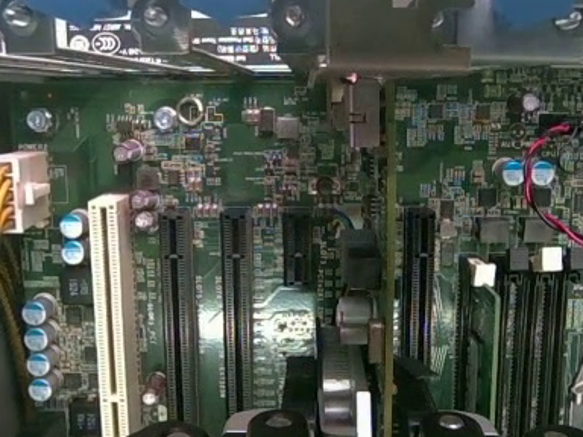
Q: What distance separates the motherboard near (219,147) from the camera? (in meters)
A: 0.200 meters
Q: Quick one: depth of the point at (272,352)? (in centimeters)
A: 21.3 centimeters
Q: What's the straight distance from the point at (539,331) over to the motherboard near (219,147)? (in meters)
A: 0.128 meters
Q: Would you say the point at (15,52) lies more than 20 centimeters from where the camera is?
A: No
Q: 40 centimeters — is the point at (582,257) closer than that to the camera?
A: Yes
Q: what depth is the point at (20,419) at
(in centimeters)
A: 22.4 centimeters
